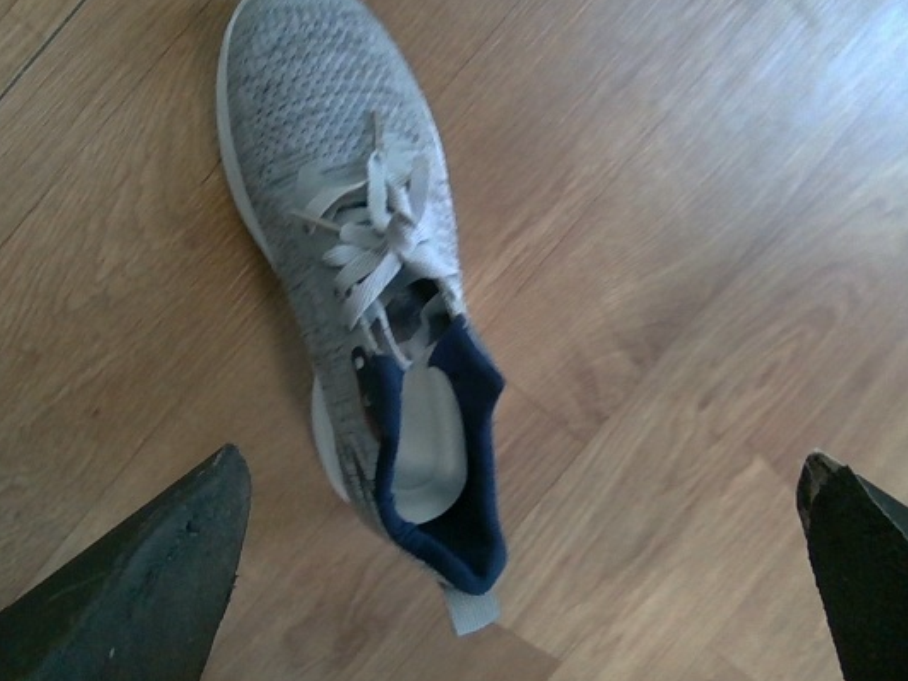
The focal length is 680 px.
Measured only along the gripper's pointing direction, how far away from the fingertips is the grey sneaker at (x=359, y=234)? The grey sneaker at (x=359, y=234): 16.1 cm.
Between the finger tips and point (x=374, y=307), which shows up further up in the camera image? In the camera image, point (x=374, y=307) appears further up.
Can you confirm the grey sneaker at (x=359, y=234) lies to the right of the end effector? No.
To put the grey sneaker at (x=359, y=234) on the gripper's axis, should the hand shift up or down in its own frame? Move down.
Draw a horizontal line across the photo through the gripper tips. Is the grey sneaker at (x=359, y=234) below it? No.
